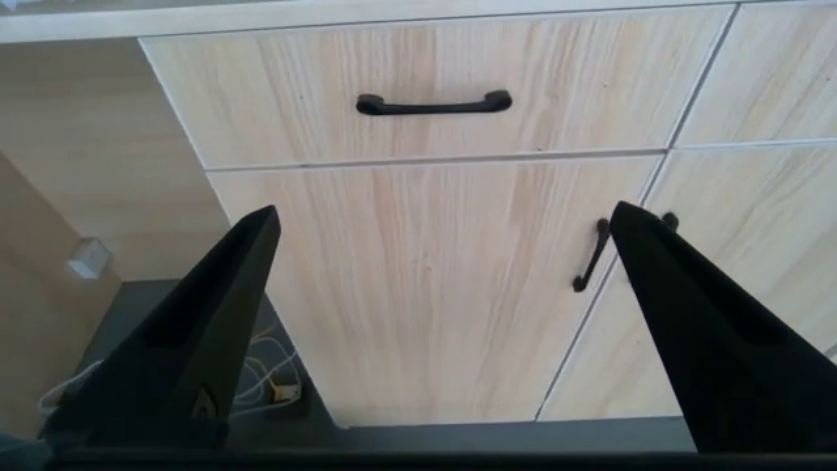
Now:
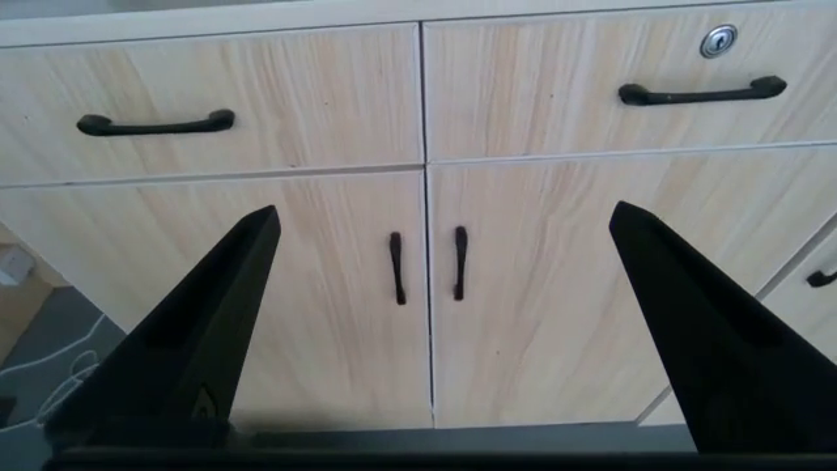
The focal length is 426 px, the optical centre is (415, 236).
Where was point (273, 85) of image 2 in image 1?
[560, 69]
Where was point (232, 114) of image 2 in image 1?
[508, 95]
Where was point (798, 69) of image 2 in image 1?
out of view
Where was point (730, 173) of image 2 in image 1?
out of view
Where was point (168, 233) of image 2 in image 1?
[379, 214]
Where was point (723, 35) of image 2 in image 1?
out of view
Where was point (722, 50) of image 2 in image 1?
out of view
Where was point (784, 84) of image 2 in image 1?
out of view
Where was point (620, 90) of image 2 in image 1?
out of view
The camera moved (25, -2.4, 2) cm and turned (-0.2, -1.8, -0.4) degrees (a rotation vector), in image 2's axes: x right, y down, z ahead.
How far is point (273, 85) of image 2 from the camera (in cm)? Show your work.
In image 1: (560, 69)
Lens distortion: small
Without the rotation = (560, 69) rotated by (0.2, 1.8, 0.4) degrees = (577, 66)
Disparity in x = 577 - 273 = 304 px
Pixels from centre = 577 - 415 = 162 px
Depth = (focal length · move right - pixels from centre · move ahead) / disparity = (426 · 25 - 162 · 2) / 304 = (10650 - 324) / 304 = 10326 / 304 = 34.0 cm
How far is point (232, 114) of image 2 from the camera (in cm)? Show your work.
In image 1: (508, 95)
Lens distortion: small
Without the rotation = (508, 95) rotated by (0.2, 1.8, 0.4) degrees = (523, 93)
Disparity in x = 523 - 232 = 291 px
Pixels from centre = 523 - 415 = 108 px
Depth = (focal length · move right - pixels from centre · move ahead) / disparity = (426 · 25 - 108 · 2) / 291 = (10650 - 216) / 291 = 10434 / 291 = 35.9 cm
